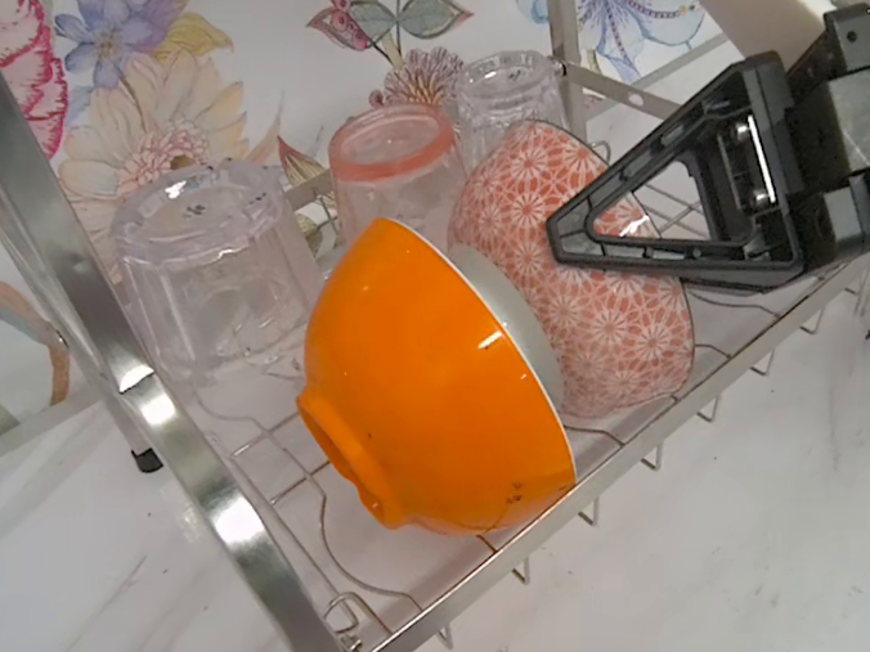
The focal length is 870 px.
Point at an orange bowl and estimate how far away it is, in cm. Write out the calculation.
Pixel: (425, 399)
Edge pixels: (341, 259), (523, 523)
Span in the image = sqrt((523 - 341)**2 + (523 - 259)**2) = 321 px
Actual span ~ 10.2 cm
Depth = focal length * actual span / span in the image = 870 * 10.2 / 321 = 27.6 cm
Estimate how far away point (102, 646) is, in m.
0.375
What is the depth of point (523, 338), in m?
0.278
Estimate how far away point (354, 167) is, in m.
0.367
